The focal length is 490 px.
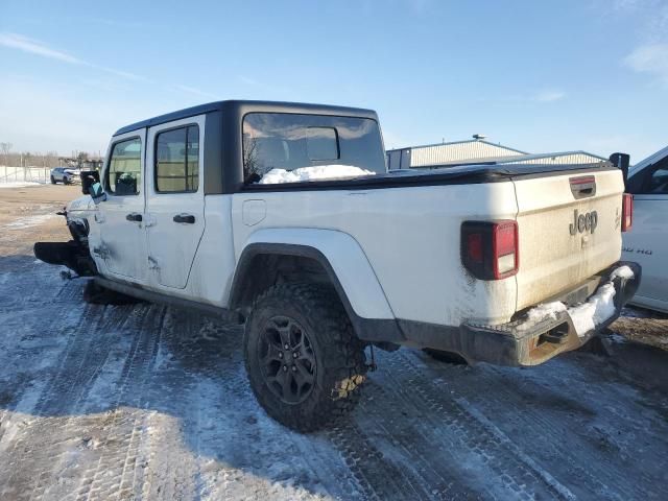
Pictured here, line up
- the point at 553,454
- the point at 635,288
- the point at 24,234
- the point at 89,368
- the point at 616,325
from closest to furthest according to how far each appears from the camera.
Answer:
the point at 553,454 < the point at 635,288 < the point at 89,368 < the point at 616,325 < the point at 24,234

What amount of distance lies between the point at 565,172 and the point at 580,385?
1887 millimetres

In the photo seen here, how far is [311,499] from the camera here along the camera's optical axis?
2449mm

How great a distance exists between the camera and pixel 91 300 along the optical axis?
225 inches

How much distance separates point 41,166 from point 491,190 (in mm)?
89059

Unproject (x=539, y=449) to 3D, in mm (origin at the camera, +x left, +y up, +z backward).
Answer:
(-1197, -1160, -2871)

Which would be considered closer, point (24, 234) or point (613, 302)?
point (613, 302)

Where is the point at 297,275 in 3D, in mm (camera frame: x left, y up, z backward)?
(243, -166, -3320)

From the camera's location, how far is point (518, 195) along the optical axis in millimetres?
2232

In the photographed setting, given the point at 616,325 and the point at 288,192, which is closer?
the point at 288,192

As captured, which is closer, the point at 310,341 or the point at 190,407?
the point at 310,341

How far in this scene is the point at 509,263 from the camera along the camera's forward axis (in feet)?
7.38

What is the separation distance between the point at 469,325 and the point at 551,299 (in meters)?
0.66

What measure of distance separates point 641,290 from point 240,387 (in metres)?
3.45

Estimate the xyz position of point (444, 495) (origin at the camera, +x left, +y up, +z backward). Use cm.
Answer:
(-55, -123, -247)

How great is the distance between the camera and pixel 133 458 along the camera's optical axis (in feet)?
9.11

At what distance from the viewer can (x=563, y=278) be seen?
2.72 meters

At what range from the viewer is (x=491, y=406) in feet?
11.1

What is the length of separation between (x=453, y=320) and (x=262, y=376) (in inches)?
55.4

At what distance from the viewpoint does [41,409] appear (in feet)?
10.9

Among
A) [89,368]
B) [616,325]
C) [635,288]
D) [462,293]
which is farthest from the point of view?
[616,325]

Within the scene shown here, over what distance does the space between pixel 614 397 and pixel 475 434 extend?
125 centimetres

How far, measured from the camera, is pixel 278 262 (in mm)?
3264
